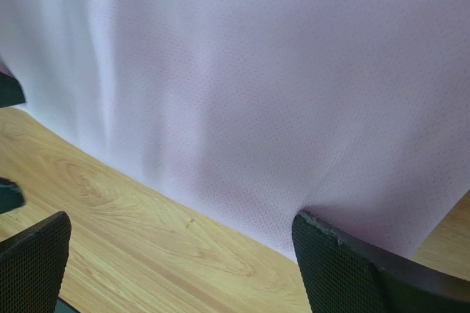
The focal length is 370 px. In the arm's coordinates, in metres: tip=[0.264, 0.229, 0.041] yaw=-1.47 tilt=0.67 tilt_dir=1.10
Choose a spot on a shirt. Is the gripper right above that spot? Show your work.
Shirt: at (306, 94)
Spot straight below the gripper: (214, 186)
Offset right in the image ≈ 0.035 m
Offset up in the image ≈ 0.050 m
Image right, in the arm's axes = (cos(yaw), sin(yaw)) = (cos(-1.47), sin(-1.47)) = (0.101, -0.995)
Image up, in the arm's axes = (-sin(yaw), cos(yaw)) = (0.995, 0.101)
Move = offset right * image right + offset up * image up = 0.035 * (0.101, -0.995) + 0.050 * (0.995, 0.101) = (0.053, -0.030) m
Goal = tip + move = (0.264, 0.229) + (0.053, -0.030) = (0.317, 0.199) m
Distance to move = sqrt(0.053^2 + (-0.030)^2) = 0.061 m
Lined up (within 0.02 m)? 0.061 >= 0.02, so no
